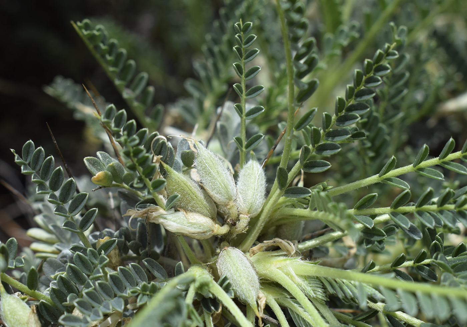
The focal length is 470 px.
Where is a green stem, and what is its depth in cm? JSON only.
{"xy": [242, 106], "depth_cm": 10.8}
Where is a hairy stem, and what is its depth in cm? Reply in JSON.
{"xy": [336, 235], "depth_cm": 10.9}
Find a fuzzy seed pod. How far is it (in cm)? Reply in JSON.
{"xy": [181, 222], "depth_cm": 10.0}
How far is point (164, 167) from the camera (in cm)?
10.4
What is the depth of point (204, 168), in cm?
10.7
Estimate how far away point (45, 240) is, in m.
0.13
